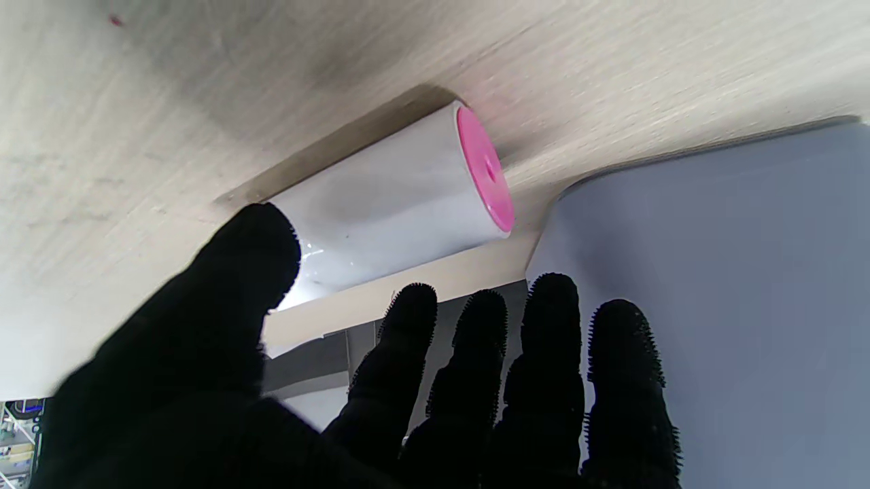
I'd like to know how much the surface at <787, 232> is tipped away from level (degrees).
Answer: 90 degrees
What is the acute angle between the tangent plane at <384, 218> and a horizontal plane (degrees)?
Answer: 54 degrees
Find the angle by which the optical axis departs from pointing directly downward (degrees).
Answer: 70 degrees
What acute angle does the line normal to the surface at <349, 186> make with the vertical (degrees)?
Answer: 87 degrees
